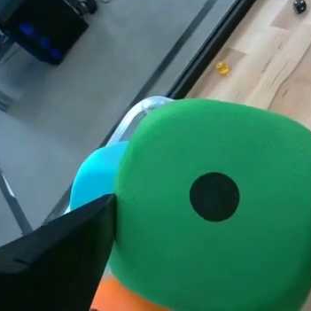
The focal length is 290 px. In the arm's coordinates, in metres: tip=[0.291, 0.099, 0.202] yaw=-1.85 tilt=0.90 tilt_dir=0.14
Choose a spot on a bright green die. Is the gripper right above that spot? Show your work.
Bright green die: at (221, 196)
Going straight down, the gripper lands at: (218, 204)
Gap right in the picture ~ 0.005 m
Gap up in the picture ~ -0.001 m
Picture right, in the arm's axes = (cos(yaw), sin(yaw)) = (cos(-1.85), sin(-1.85)) = (-0.276, -0.961)
Picture up, in the arm's axes = (-sin(yaw), cos(yaw)) = (0.961, -0.276)
Move = gap right * picture right + gap up * picture up = 0.005 * (-0.276, -0.961) + (-0.001) * (0.961, -0.276) = (-0.002, -0.005) m
New position = tip + move = (0.291, 0.099) + (-0.002, -0.005) = (0.289, 0.094) m
Length of the move = sqrt((-0.002)**2 + (-0.005)**2) = 0.005 m
Lined up (within 0.02 m)? 0.005 < 0.02, so yes
